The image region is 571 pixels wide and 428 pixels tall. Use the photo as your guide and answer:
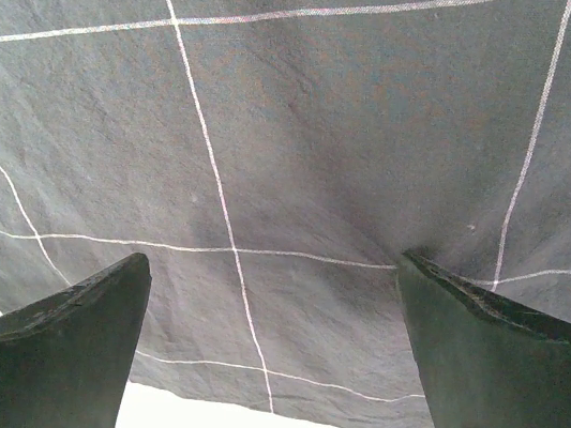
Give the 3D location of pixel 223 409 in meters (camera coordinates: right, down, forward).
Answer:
(-0.039, 0.123, 0.261)

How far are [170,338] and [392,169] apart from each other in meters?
0.153

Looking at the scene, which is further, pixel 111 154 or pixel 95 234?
pixel 95 234

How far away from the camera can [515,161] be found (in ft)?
0.386

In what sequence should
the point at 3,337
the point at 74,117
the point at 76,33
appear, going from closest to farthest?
the point at 3,337
the point at 76,33
the point at 74,117

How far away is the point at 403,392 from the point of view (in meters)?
0.202

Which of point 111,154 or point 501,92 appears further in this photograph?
point 111,154

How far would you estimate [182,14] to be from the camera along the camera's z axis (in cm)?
11.4

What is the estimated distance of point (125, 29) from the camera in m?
0.121

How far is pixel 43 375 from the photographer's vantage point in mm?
80

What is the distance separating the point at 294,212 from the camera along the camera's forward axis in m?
0.149

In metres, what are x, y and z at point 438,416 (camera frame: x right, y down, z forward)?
(0.042, 0.056, 0.115)

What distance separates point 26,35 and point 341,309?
150 millimetres

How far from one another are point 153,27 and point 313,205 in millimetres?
74

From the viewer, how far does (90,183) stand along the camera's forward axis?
0.165 metres

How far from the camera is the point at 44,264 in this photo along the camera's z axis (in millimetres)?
208

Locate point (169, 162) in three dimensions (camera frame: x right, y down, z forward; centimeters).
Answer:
(-4.1, -1.9, 14.9)

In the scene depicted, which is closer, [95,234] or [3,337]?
[3,337]

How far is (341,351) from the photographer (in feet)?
0.636

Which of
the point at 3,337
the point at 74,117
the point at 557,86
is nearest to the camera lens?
the point at 3,337

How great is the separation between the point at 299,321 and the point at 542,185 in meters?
0.111

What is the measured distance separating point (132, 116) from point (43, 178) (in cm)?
6.0

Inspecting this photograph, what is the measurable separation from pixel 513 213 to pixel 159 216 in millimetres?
127
